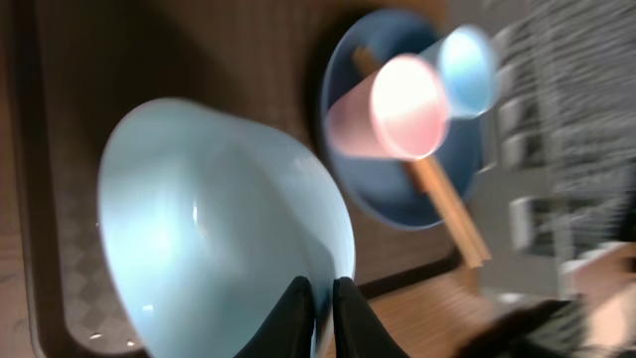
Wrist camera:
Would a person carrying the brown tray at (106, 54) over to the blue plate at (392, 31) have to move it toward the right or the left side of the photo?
right
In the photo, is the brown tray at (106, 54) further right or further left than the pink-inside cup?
left
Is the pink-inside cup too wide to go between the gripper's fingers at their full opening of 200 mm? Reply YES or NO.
NO
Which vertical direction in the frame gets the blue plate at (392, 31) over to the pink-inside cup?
down
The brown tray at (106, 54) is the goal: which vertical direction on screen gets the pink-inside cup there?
up
